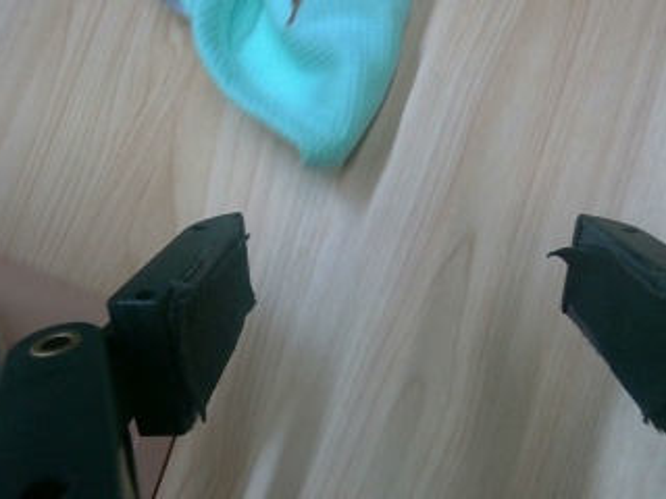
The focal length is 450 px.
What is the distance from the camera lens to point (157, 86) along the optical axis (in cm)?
21.7

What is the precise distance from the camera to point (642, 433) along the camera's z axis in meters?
0.124

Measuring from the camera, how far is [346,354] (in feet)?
0.525

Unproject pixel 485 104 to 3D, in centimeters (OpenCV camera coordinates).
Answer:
(5.6, -5.3, 16.0)

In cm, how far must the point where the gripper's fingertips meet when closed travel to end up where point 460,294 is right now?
4.8

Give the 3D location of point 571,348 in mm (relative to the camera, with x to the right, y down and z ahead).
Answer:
(75, 31, 135)

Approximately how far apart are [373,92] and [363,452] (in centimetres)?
12.6

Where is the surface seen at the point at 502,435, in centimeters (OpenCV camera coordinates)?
(5.3, 5.9, 13.7)

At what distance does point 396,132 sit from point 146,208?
0.373 ft

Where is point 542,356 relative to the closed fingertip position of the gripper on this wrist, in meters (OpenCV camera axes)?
(0.046, 0.032, 0.027)

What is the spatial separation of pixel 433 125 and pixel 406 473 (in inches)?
4.78

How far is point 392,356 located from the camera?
6.07 inches

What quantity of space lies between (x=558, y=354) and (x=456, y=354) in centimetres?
3.2

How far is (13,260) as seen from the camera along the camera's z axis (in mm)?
222

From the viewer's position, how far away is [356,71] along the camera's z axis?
15.9 centimetres

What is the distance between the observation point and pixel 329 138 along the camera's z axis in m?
0.163

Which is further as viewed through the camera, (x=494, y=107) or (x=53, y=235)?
(x=53, y=235)

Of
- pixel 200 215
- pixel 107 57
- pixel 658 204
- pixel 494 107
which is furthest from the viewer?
pixel 107 57

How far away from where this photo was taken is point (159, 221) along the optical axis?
0.201 meters

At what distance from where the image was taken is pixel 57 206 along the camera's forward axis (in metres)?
0.224

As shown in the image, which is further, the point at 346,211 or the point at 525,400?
the point at 346,211

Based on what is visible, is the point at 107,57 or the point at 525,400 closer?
the point at 525,400

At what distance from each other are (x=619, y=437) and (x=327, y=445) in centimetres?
9.2

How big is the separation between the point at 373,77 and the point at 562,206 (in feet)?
0.262

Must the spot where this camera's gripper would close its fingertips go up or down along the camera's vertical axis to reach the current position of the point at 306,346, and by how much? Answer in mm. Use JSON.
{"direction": "down", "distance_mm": 33}

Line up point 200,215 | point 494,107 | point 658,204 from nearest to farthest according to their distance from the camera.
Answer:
point 658,204 → point 494,107 → point 200,215

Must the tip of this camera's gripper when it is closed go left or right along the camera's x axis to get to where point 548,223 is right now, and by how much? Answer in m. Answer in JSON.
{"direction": "right", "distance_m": 0.051}
